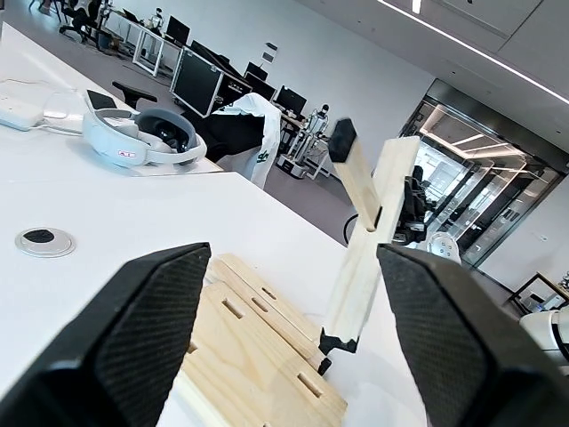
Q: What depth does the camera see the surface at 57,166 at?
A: Depth: 47.5 centimeters.
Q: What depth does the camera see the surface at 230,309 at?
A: Depth: 37.3 centimeters.
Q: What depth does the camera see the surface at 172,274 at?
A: Depth: 7.3 centimeters.
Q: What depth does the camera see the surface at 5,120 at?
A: Depth: 48.9 centimeters.
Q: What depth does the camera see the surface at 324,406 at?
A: Depth: 31.2 centimeters.
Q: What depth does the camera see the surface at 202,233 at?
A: Depth: 52.4 centimeters.
